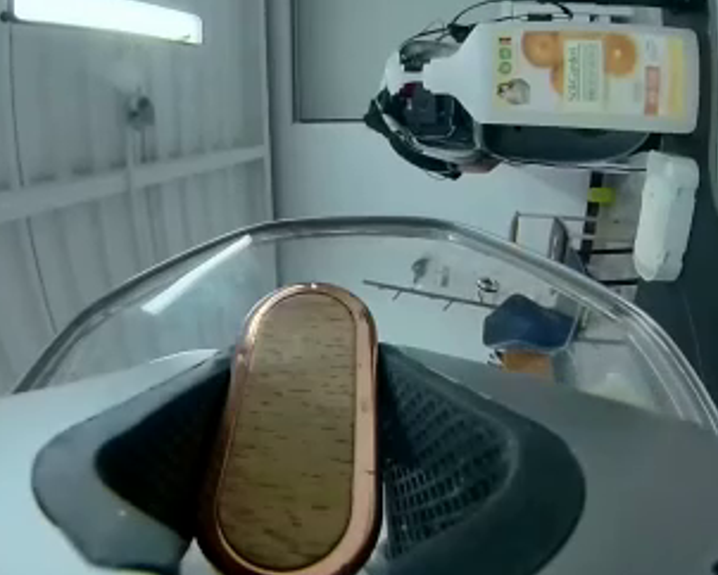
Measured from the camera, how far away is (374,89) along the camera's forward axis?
2.68 meters

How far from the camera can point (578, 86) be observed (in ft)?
0.86

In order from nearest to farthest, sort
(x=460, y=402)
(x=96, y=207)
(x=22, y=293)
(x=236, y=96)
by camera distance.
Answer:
(x=460, y=402), (x=22, y=293), (x=96, y=207), (x=236, y=96)

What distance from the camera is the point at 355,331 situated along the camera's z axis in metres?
0.11

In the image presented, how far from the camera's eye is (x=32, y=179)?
4.314ft

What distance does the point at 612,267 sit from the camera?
2117mm

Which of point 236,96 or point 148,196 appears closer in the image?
point 148,196

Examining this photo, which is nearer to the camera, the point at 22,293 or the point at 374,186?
the point at 22,293

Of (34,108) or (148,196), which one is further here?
(148,196)

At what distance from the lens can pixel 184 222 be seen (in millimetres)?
2486

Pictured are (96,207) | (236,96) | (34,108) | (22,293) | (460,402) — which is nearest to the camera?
(460,402)

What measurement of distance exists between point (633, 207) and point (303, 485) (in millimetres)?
2476

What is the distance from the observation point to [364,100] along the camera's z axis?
2747 mm

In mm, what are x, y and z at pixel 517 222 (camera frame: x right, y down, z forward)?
(1069, -395, 2342)

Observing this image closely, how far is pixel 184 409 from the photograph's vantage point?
0.08 m

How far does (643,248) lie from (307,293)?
391 mm

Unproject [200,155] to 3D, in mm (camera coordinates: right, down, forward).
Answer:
(-1124, -896, 2263)

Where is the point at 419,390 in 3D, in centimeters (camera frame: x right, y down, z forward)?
(1.5, 2.5, 9.1)

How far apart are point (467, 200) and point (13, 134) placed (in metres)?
3.00

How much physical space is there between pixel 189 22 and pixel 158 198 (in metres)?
1.20

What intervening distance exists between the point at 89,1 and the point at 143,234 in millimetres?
1465

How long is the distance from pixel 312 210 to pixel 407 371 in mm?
3288

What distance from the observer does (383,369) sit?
0.10 meters
